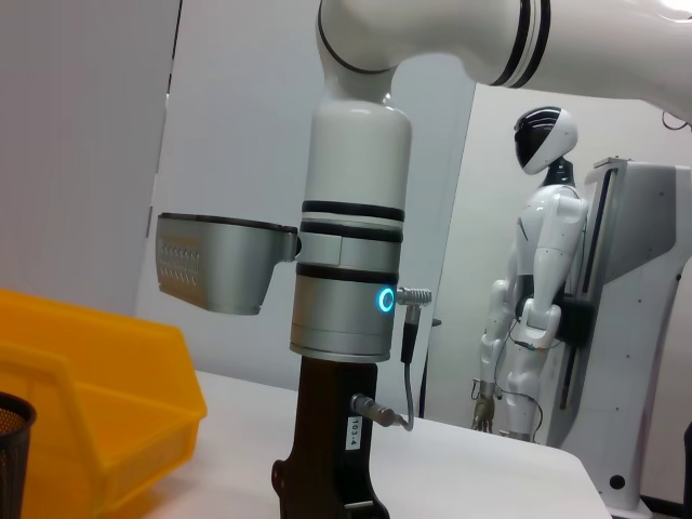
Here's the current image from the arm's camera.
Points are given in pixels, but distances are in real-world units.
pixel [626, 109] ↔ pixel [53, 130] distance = 2309 millimeters.
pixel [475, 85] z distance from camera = 826 millimeters.
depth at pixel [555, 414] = 2017 millimeters.
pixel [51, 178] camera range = 682 millimeters.
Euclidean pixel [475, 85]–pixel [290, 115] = 238 millimeters.
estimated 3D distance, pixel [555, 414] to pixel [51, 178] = 1730 millimeters.
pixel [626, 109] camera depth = 2482 millimeters.
